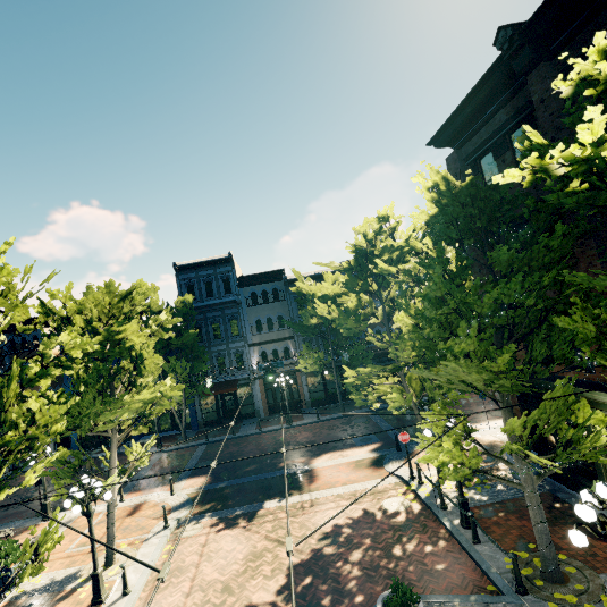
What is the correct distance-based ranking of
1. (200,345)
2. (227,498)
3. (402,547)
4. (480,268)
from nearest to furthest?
(402,547) → (480,268) → (227,498) → (200,345)

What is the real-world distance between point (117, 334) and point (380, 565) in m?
10.7

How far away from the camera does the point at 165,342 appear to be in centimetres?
2831

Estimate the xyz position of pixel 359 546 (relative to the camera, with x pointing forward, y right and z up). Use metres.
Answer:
(12.11, 1.72, -7.74)

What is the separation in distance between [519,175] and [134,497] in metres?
21.2

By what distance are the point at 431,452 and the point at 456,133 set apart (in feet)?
39.6

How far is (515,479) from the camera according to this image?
14.3 meters

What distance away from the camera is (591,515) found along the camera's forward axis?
6.27 meters

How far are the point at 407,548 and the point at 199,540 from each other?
7.59 meters

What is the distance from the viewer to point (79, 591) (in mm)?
11712

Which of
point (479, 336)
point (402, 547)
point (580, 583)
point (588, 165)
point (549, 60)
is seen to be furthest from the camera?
point (402, 547)

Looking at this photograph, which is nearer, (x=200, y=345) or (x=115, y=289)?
(x=115, y=289)

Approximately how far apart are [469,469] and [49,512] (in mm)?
19334

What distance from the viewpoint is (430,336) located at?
8.86 meters

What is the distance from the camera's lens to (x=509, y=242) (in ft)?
33.2

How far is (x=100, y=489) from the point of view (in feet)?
37.0

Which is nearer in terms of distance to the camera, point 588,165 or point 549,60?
point 588,165

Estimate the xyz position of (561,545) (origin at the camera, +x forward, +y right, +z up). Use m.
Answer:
(10.68, 6.96, -6.55)

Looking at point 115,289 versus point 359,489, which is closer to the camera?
point 115,289

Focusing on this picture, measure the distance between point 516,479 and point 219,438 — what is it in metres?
19.0

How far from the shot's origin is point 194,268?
31864 mm

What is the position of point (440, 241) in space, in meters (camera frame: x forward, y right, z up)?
(10.53, 3.86, 1.79)

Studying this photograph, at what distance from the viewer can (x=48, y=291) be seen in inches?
419
